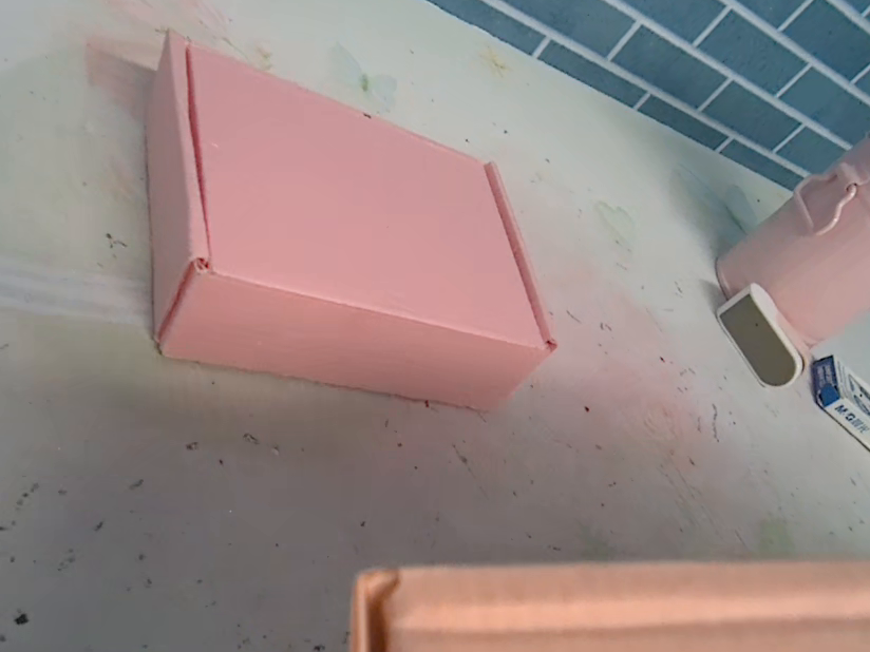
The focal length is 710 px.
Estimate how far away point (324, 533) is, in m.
0.24
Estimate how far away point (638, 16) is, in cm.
57.5
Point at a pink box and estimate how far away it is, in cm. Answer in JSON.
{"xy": [338, 253], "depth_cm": 24.8}
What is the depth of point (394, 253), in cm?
26.5
